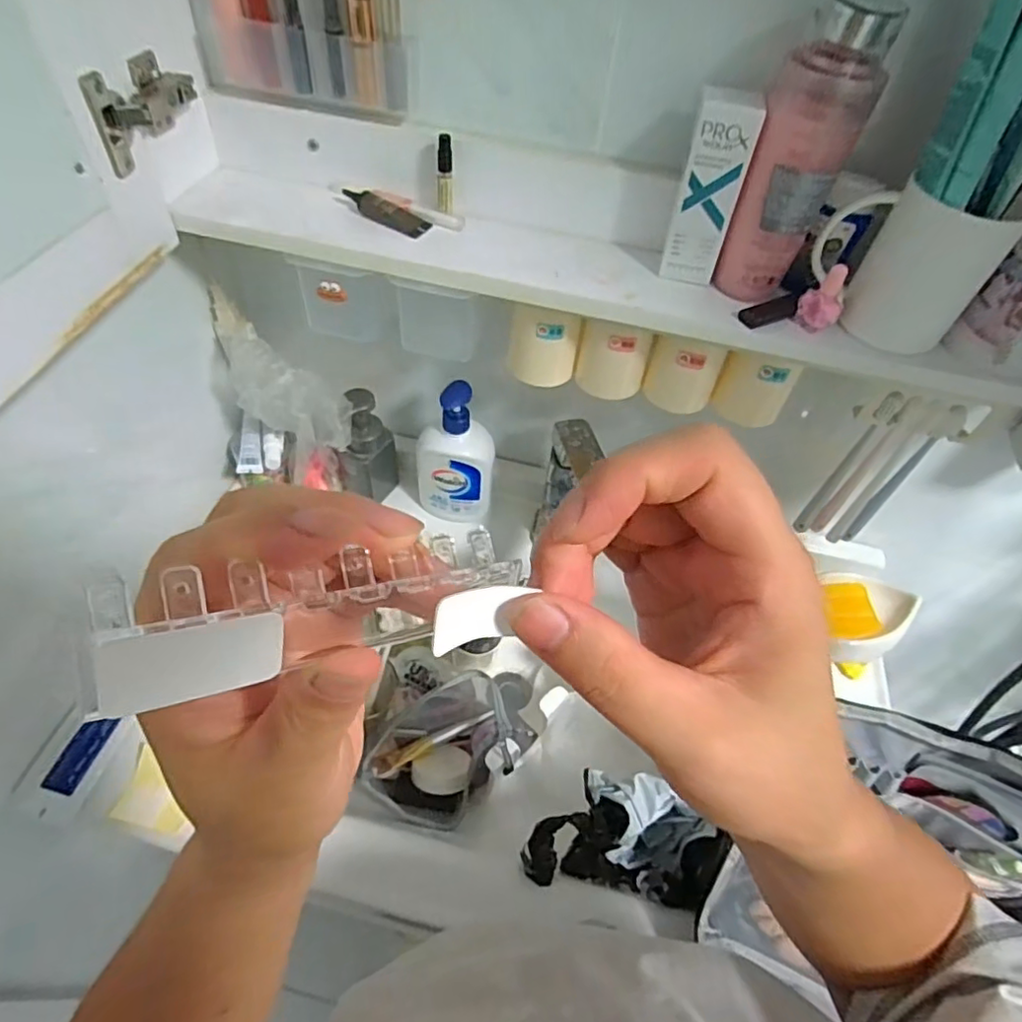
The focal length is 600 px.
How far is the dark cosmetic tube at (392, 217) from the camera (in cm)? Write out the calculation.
Edge pixels: (342, 189), (429, 230)
Actual span ≈ 8.2 cm
Span in the image = sqrt((429 - 342)^2 + (230 - 189)^2) = 96 px
Depth = focal length * actual span / span in the image = 600 * 8.2 / 96 = 51.2 cm
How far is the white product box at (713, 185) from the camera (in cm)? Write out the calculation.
Edge pixels: (736, 89), (689, 284)
Actual span ≈ 15.1 cm
Span in the image = sqrt((736 - 689)^2 + (284 - 89)^2) = 201 px
Depth = focal length * actual span / span in the image = 600 * 15.1 / 201 = 45.1 cm
